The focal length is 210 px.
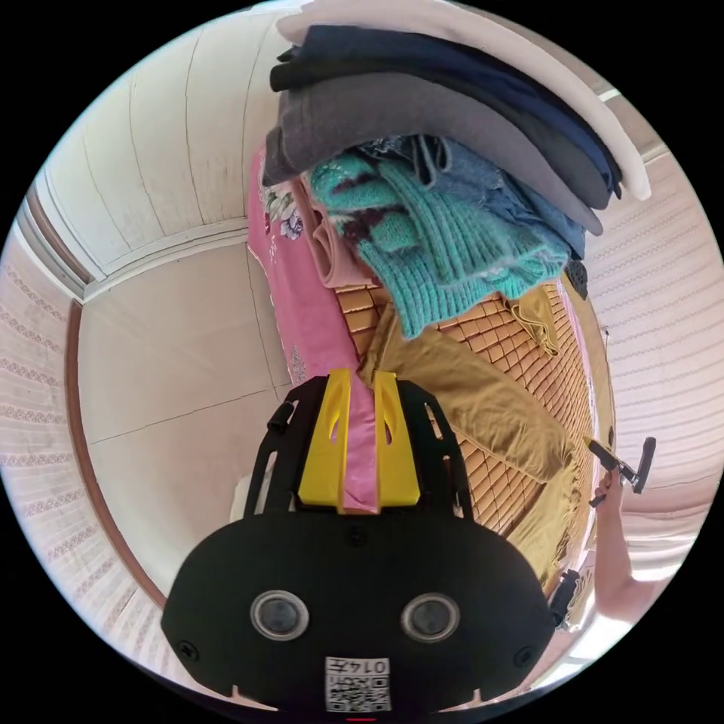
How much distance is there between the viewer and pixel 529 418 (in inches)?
11.54

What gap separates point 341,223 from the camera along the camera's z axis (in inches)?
5.40

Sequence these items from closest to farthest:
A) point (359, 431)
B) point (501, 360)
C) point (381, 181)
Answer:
point (381, 181), point (359, 431), point (501, 360)

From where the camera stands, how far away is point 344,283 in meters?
0.203

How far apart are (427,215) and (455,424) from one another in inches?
8.70

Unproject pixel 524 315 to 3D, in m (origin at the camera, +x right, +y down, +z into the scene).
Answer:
(0.300, -0.099, 0.325)

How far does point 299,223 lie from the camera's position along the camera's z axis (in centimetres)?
21.7

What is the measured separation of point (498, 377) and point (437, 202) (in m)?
0.261

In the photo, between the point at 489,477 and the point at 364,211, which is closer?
the point at 364,211

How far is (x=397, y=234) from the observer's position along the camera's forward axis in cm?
12.3

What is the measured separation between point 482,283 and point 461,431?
17.0cm

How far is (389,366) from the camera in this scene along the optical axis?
8.72 inches

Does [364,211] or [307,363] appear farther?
[307,363]

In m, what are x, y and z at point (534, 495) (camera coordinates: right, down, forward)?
(0.321, 0.241, 0.280)

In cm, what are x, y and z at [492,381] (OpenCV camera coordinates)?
(18.2, 1.8, 27.0)

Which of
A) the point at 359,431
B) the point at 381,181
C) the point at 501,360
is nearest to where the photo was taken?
the point at 381,181

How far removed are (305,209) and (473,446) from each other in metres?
0.357

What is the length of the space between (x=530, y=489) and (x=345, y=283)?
0.451 m

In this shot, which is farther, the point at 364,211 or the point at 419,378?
the point at 419,378

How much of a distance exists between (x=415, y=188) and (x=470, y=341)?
8.72 inches

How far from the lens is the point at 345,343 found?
0.693 feet

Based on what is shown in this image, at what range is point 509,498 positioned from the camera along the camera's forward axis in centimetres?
25.3

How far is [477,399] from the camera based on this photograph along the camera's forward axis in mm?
251
